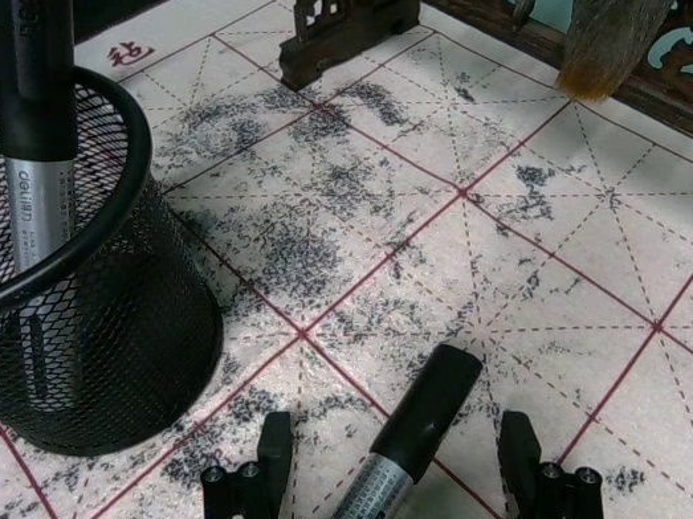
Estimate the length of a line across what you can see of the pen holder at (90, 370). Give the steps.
Physical size: about 12.2 cm
Edge pixels: (86, 70), (86, 454)
Apparent size = 454 - 70 = 384 px
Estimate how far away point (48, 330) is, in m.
0.121
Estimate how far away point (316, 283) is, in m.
0.217
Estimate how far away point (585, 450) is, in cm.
17.9
